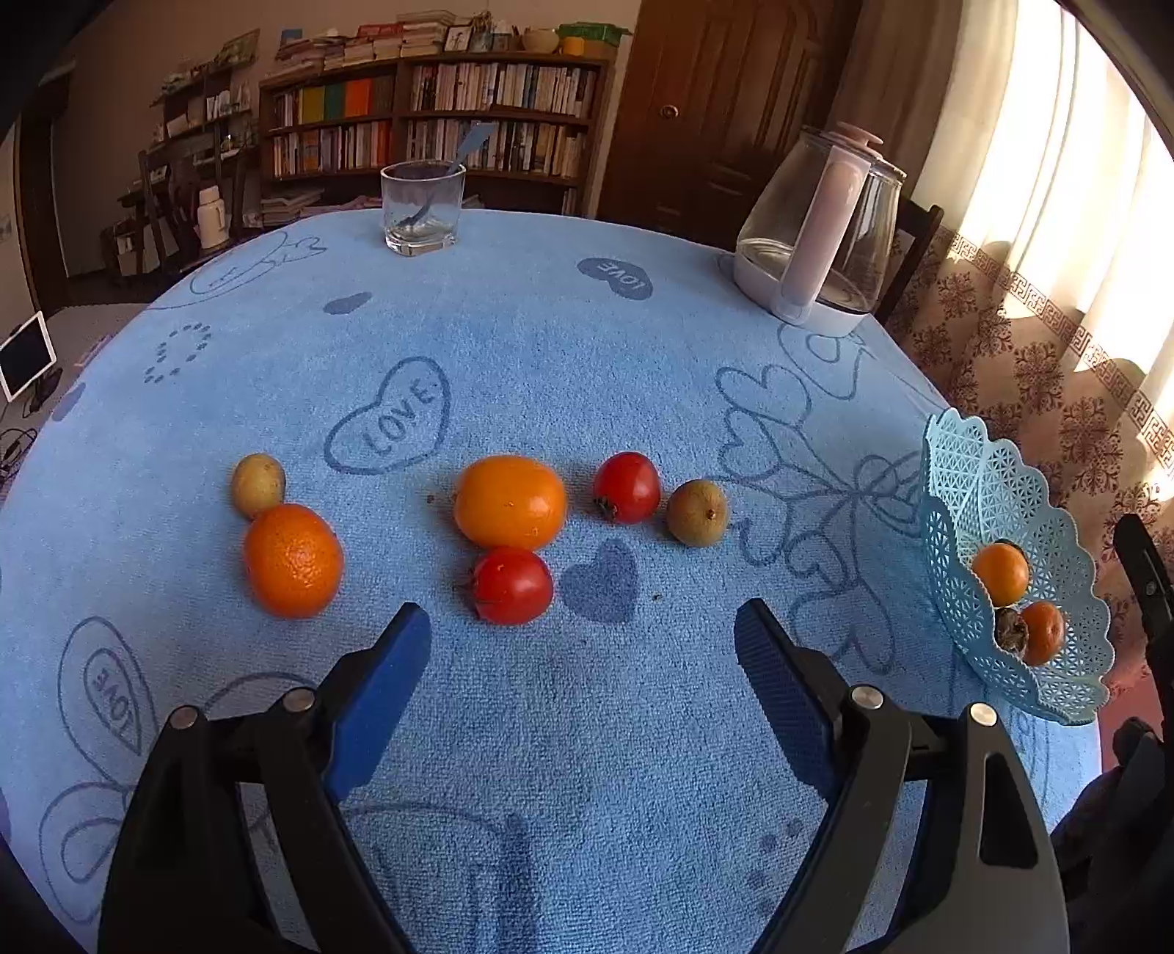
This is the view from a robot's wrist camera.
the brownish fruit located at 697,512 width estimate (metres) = 0.026
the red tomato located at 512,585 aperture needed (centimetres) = 2.7
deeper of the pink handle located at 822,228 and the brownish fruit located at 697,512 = pink handle
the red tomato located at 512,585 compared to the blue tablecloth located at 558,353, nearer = red tomato
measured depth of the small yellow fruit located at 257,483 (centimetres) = 14.5
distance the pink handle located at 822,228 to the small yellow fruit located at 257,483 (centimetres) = 37.6
